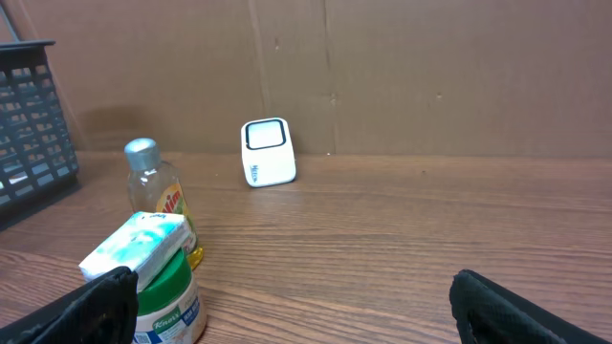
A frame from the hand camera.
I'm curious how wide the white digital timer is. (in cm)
It measures about 8.8 cm.

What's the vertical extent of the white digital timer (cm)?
It stands 8.7 cm high.

